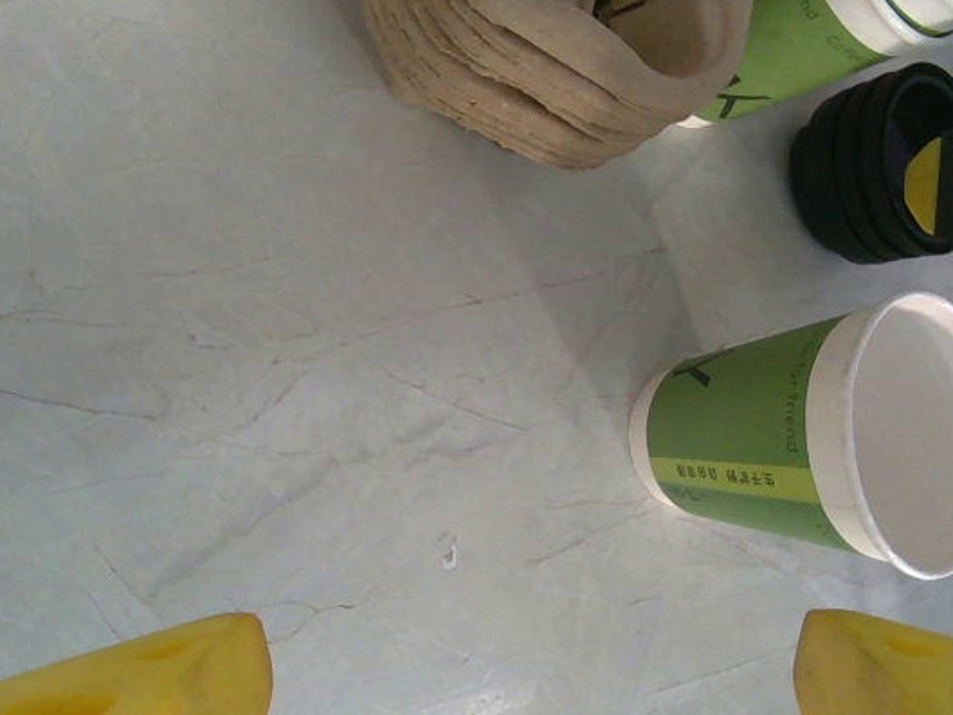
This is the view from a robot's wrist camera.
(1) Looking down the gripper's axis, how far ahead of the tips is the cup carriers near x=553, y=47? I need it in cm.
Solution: ~13.2cm
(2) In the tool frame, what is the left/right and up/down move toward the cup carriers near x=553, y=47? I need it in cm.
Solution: 0.7cm right / 7.0cm up
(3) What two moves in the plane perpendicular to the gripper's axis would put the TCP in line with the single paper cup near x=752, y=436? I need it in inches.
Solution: 2.9in right / 1.7in down
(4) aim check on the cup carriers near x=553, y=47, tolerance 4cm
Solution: No
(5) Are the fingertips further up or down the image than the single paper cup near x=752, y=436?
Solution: Down
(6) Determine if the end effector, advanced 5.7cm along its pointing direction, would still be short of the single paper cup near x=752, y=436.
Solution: Yes
